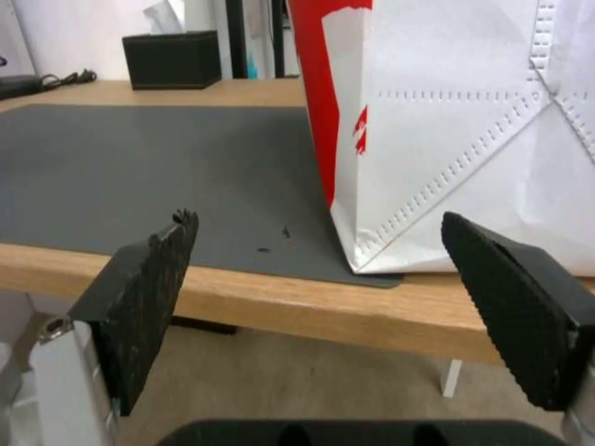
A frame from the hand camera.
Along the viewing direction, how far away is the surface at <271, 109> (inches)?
22.3 in
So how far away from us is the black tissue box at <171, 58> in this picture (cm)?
73.5 cm
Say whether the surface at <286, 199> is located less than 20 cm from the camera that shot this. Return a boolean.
False
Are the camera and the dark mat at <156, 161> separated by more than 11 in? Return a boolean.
True
